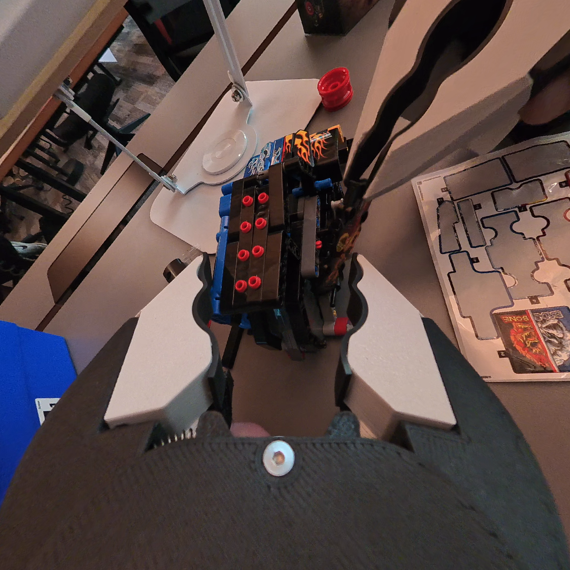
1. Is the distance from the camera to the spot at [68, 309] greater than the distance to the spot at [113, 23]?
no
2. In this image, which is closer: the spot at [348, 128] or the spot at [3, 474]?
spot at [3, 474]
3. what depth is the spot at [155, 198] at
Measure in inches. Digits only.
13.6
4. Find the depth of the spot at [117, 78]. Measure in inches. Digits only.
118.5
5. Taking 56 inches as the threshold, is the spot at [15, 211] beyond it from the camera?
yes
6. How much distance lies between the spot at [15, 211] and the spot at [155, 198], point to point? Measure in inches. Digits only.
158.2
